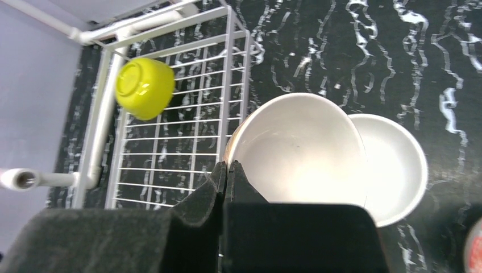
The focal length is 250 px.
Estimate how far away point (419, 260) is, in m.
0.258
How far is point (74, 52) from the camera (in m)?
0.695
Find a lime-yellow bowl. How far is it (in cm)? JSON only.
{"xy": [144, 85], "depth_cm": 39.2}
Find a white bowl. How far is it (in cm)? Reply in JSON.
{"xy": [397, 160], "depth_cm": 26.0}
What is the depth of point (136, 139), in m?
0.504
